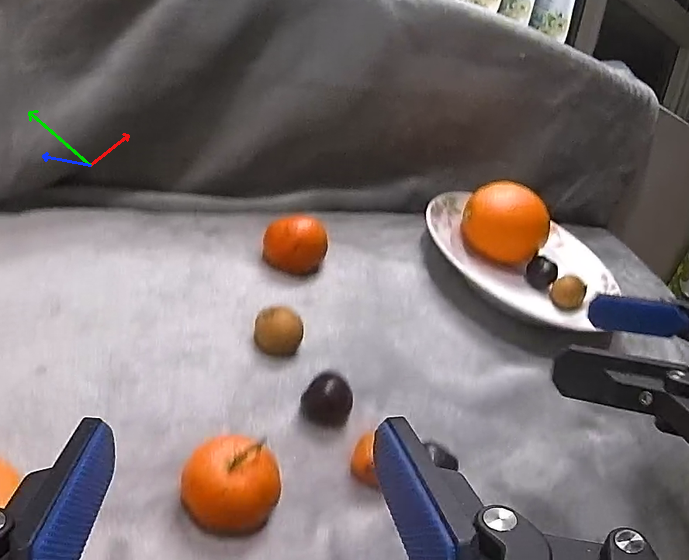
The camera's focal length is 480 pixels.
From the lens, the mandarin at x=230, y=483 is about fifteen centimetres away.
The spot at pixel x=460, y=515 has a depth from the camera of eight centimetres.
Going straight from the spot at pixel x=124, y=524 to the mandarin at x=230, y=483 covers five centimetres.
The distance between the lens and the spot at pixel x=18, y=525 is six centimetres.
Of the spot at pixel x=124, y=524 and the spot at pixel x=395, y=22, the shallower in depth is the spot at pixel x=124, y=524.
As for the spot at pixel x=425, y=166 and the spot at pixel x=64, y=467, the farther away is the spot at pixel x=425, y=166.
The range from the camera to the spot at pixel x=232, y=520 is fifteen centimetres.
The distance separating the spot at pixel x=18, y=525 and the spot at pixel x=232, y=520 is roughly ten centimetres.
